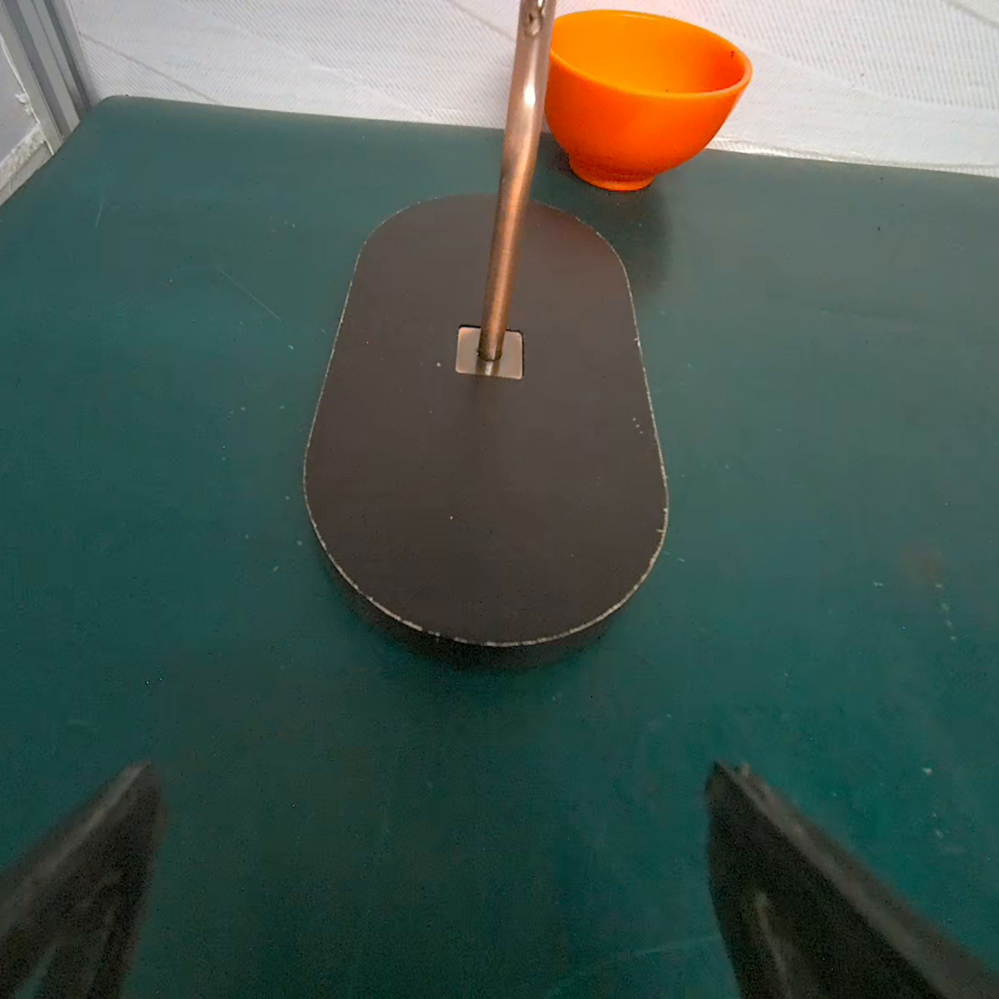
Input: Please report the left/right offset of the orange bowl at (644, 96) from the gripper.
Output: right by 0.098 meters
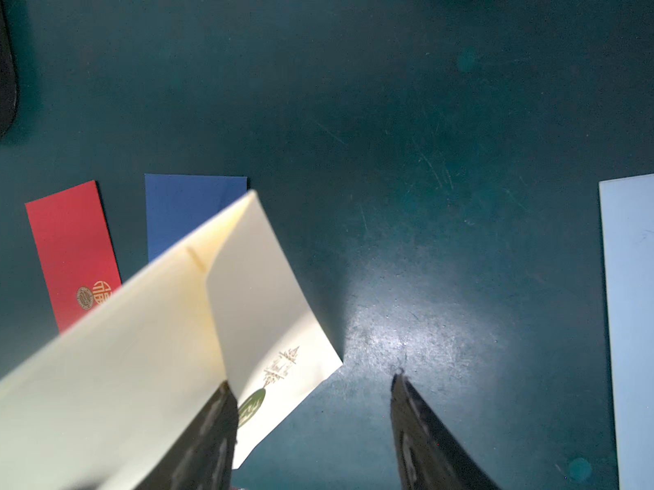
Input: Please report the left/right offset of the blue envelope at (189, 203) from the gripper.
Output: left by 0.114 meters
